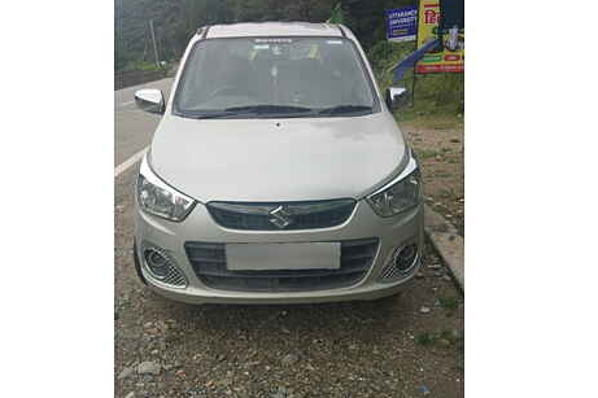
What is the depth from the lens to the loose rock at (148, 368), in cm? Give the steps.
Edges: (136, 367), (161, 368)
Actual size across the view: about 10.0 cm
Size in pixels = sqrt((161 - 136)^2 + (368 - 367)^2) = 25 px
Focal length: about 470 px
Distance = focal length * actual size / size in pixels = 470 * 10.0 / 25 = 188.0 cm
